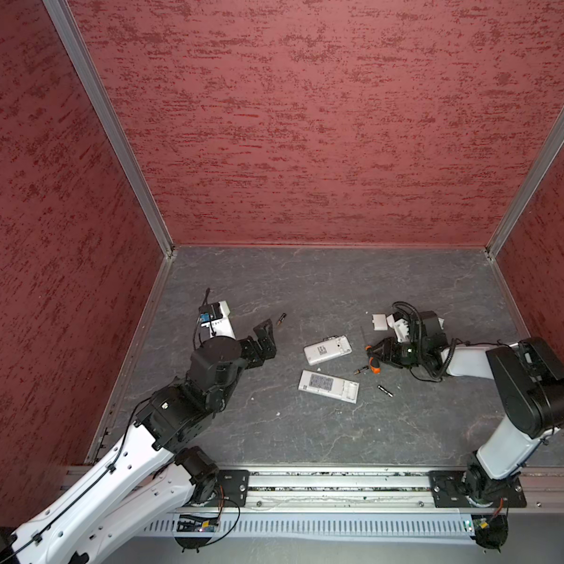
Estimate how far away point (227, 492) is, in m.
0.74
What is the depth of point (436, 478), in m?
0.76
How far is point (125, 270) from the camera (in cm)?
100.2
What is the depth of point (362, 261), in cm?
121.0
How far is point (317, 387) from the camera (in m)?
0.89
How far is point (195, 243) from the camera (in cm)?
127.4
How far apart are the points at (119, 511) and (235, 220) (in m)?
0.86
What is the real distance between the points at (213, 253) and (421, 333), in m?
0.78
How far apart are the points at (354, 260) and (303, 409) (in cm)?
55.4
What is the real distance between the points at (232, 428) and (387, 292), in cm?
61.3
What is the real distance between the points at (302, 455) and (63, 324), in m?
0.62
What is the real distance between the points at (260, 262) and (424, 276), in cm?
57.1
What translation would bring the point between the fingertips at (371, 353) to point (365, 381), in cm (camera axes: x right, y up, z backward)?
-2.1, -6.9, 3.8
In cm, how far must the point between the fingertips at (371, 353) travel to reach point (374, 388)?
9.7
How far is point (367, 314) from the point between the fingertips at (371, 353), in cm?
14.1
